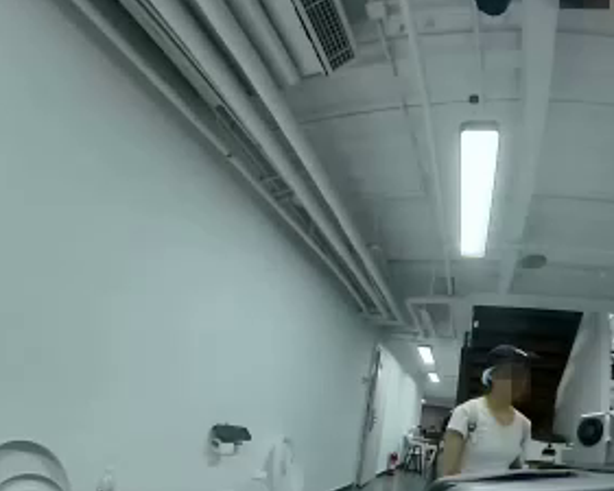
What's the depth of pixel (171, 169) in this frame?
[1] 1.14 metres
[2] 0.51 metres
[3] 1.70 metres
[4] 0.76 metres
[3] 1.70 metres
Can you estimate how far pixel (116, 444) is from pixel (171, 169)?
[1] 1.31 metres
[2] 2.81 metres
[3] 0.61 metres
[1] 1.31 metres
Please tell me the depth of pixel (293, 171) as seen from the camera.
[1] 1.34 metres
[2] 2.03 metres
[2] 2.03 metres
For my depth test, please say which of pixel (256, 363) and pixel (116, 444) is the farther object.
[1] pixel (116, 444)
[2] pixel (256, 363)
[2] pixel (256, 363)
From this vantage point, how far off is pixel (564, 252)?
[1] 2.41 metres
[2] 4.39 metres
[1] 2.41 metres
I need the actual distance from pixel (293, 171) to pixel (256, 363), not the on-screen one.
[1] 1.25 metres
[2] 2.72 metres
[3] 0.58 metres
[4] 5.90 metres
[1] 1.25 metres
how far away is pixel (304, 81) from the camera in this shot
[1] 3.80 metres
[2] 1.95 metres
[2] 1.95 metres
